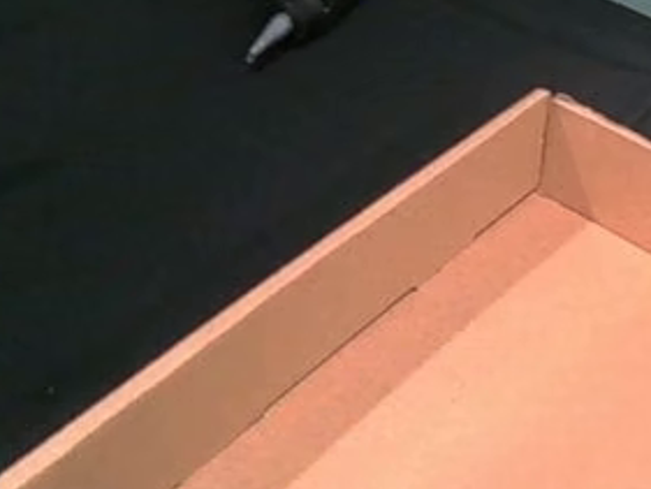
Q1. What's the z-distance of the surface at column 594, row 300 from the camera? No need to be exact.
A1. Approximately 28 cm

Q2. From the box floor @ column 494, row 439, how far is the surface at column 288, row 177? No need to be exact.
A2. Approximately 13 cm

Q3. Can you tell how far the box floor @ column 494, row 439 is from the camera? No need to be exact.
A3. Approximately 24 cm

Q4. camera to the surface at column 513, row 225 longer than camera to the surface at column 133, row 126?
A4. No

